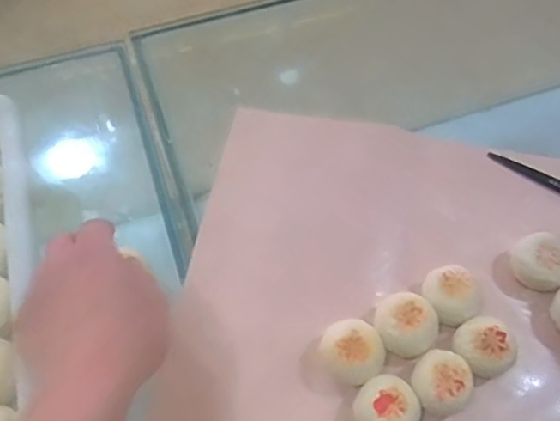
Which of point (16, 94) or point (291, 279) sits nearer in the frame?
point (291, 279)

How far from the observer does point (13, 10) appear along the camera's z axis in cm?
216.2

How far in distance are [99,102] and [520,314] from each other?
0.45m

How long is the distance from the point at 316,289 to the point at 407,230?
9.7cm

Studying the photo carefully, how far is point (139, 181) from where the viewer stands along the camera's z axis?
1.823 ft

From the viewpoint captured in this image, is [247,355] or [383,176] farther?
[383,176]

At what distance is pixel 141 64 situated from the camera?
0.63 m

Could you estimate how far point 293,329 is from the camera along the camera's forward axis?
49.0 centimetres

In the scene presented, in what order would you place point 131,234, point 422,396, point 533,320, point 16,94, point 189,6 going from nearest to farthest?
point 422,396 < point 533,320 < point 131,234 < point 16,94 < point 189,6

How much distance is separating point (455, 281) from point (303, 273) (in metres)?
0.13

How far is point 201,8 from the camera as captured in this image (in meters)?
2.23

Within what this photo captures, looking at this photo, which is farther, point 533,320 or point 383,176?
point 383,176

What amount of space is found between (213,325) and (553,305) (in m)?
0.28

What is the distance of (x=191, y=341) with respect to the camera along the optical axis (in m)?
0.48

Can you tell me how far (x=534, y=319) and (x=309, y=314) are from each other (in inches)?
7.46

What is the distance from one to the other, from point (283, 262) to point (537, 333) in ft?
0.72

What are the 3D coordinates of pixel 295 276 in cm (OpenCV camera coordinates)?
(1.4, 5.7, 50.3)

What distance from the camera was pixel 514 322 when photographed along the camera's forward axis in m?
0.48

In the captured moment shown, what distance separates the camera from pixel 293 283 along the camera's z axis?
1.647ft

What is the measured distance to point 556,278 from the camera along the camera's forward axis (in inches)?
18.37

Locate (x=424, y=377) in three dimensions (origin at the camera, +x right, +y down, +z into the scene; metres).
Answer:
(0.109, 0.126, 0.433)

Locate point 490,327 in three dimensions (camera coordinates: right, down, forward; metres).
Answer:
(0.163, 0.090, 0.439)

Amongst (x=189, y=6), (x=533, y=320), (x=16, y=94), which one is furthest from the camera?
(x=189, y=6)
